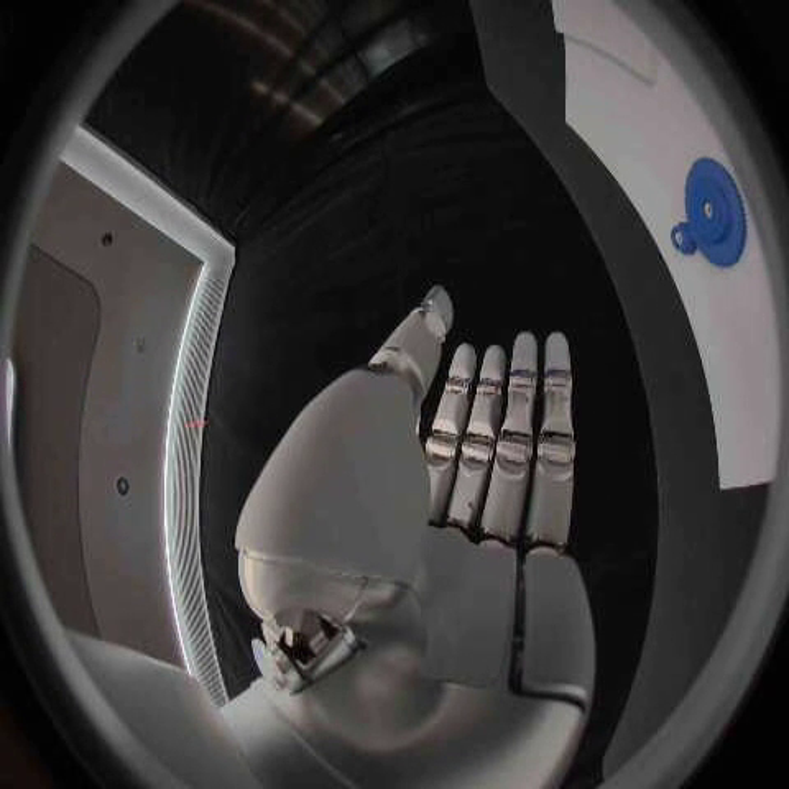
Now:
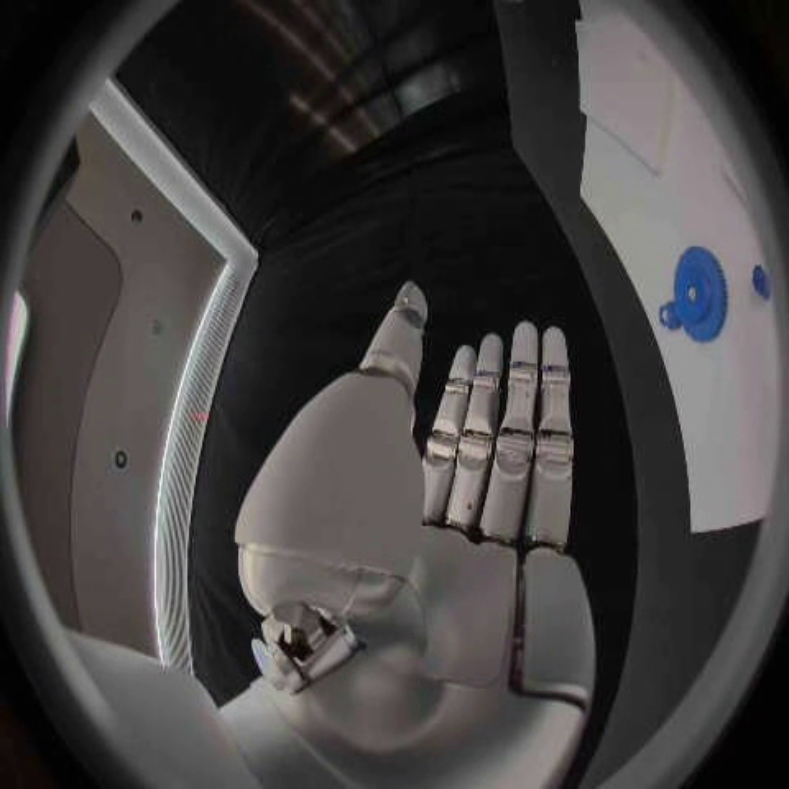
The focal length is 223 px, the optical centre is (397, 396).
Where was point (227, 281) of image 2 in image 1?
[206, 283]
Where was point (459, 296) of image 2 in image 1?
[445, 254]
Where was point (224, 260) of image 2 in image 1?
[200, 262]
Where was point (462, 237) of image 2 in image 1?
[444, 192]
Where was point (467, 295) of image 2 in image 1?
[454, 251]
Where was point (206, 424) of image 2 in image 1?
[202, 432]
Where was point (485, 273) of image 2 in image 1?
[471, 226]
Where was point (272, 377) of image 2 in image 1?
[261, 370]
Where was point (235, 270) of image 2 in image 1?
[213, 269]
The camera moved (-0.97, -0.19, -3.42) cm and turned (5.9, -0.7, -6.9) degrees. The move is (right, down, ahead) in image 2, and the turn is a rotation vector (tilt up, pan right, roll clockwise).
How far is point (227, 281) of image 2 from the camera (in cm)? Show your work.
Same point in image 1: (206, 283)
Lens distortion: too large to triangulate
Depth by eye: about 137.4 cm
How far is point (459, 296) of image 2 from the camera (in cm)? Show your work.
Same point in image 1: (445, 254)
Lens distortion: too large to triangulate
Depth by eye: about 67.1 cm
